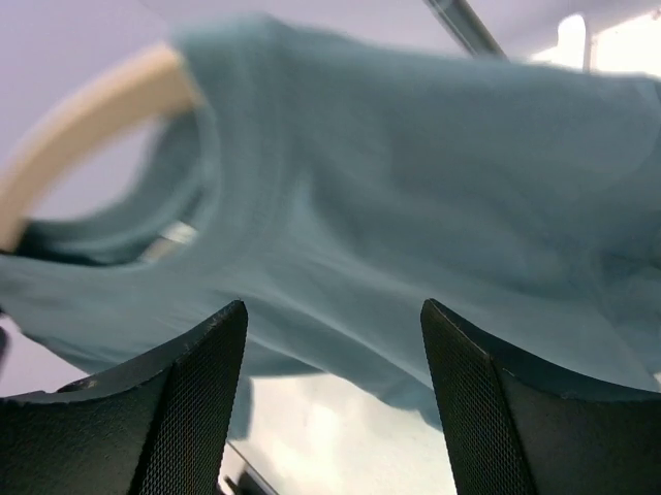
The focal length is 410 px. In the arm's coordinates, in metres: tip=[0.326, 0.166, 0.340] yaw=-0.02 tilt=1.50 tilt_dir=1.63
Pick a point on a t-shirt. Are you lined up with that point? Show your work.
T-shirt: at (352, 180)
Going straight down, the gripper lands at: (640, 420)
Offset right in the picture ~ 0.000 m
Offset up in the picture ~ 0.067 m
Picture right, in the arm's axes = (cos(yaw), sin(yaw)) = (cos(-0.02), sin(-0.02)) = (1.000, -0.020)
Picture up, in the arm's axes = (-sin(yaw), cos(yaw)) = (0.020, 1.000)
Move = offset right * picture right + offset up * picture up = 0.000 * (1.000, -0.020) + 0.067 * (0.020, 1.000) = (0.001, 0.067) m
New position = tip + move = (0.326, 0.166) + (0.001, 0.067) = (0.327, 0.233) m
Length of the move = sqrt(0.001**2 + 0.067**2) = 0.067 m
Lined up (within 0.02 m)? 0.067 >= 0.02, so no
